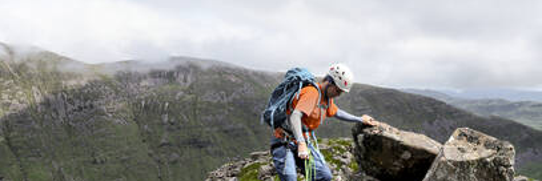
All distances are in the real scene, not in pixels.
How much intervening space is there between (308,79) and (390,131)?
6.96 metres

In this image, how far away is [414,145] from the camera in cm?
2171

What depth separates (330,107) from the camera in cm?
1822

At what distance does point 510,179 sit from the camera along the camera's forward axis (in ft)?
67.3

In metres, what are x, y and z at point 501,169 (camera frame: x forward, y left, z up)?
(20.57, -10.44, -3.57)

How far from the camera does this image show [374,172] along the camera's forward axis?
2274 cm

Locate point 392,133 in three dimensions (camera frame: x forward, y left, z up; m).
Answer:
(22.38, -5.73, -2.04)

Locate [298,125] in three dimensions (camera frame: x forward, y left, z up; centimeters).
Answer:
(1660, -96, -121)

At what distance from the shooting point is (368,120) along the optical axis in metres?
21.4

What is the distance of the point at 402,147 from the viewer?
21.8 metres

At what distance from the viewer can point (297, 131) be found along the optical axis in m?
16.6

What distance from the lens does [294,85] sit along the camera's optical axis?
17582 millimetres

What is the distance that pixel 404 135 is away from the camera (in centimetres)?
2283
